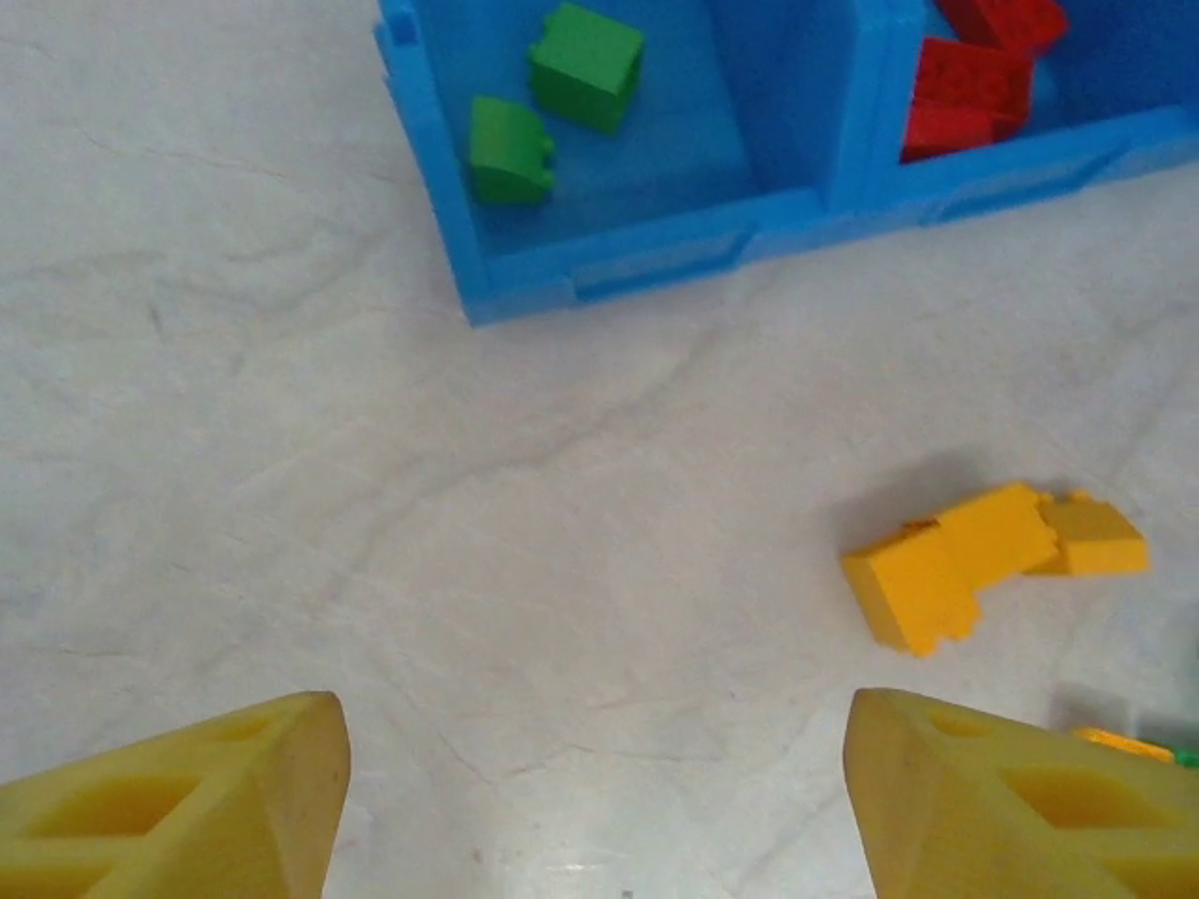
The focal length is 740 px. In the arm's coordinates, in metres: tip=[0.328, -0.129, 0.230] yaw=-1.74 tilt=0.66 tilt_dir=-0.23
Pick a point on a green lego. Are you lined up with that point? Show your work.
Green lego: pixel (589, 55)
Going straight down, the gripper lands at: (565, 643)
Gap right in the picture ≈ 0.009 m
Gap up in the picture ≈ 0.238 m
Picture right, in the arm's axes = (cos(yaw), sin(yaw)) = (cos(-1.74), sin(-1.74)) = (-0.168, -0.986)
Picture up, in the arm's axes = (-sin(yaw), cos(yaw)) = (0.986, -0.168)
Move = gap right × picture right + gap up × picture up = 0.009 × (-0.168, -0.986) + 0.238 × (0.986, -0.168) = (0.233, -0.049) m
New position = tip + move = (0.328, -0.129) + (0.233, -0.049) = (0.561, -0.178) m
Distance to move = √(0.233² + (-0.049)²) = 0.238 m
Lined up (within 0.02 m)? 0.238 ≥ 0.02, so no
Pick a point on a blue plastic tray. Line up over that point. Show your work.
Blue plastic tray: pixel (755, 148)
Going straight down, the gripper lands at: (565, 643)
Gap right in the picture ≈ 0.084 m
Gap up in the picture ≈ 0.211 m
Picture right, in the arm's axes = (cos(yaw), sin(yaw)) = (cos(-1.74), sin(-1.74)) = (-0.168, -0.986)
Picture up, in the arm's axes = (-sin(yaw), cos(yaw)) = (0.986, -0.168)
Move = gap right × picture right + gap up × picture up = 0.084 × (-0.168, -0.986) + 0.211 × (0.986, -0.168) = (0.194, -0.118) m
New position = tip + move = (0.328, -0.129) + (0.194, -0.118) = (0.522, -0.247) m
Distance to move = √(0.194² + (-0.118)²) = 0.227 m
Lined up to begin with (within 0.02 m)? 0.227 ≥ 0.02, so no
